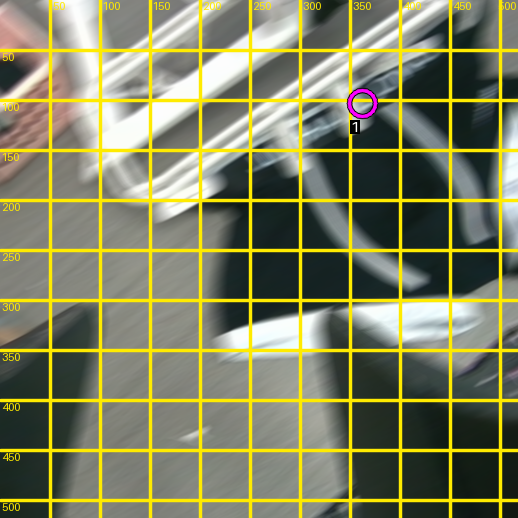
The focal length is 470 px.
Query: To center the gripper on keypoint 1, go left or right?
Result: right
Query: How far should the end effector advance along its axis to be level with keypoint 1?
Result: about 28.8 cm
